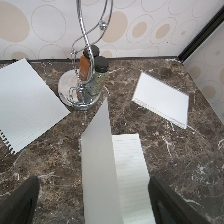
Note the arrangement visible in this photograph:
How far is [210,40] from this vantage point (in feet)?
2.053

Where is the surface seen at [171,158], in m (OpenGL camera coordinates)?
(0.175, -0.130, -0.412)

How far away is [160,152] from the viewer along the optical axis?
1.341 ft

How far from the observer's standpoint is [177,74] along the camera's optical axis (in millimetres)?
616

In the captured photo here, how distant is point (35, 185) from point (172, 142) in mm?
435

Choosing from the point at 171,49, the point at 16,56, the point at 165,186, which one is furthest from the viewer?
the point at 171,49

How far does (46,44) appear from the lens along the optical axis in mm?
411

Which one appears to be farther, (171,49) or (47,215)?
(171,49)

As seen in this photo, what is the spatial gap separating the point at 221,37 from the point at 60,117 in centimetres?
71.2

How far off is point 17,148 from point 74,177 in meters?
0.157

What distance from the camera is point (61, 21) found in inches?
14.78

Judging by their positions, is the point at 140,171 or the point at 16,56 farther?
the point at 16,56

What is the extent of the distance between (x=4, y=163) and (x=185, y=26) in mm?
779

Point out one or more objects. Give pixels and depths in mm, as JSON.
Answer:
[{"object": "chrome stand", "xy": [70, 93], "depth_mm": 372}]

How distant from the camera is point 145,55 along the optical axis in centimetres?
62.8

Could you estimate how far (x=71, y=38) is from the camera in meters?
0.433

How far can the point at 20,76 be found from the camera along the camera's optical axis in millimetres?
360

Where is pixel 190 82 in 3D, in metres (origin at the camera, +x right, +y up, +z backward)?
(0.336, 0.123, -0.615)
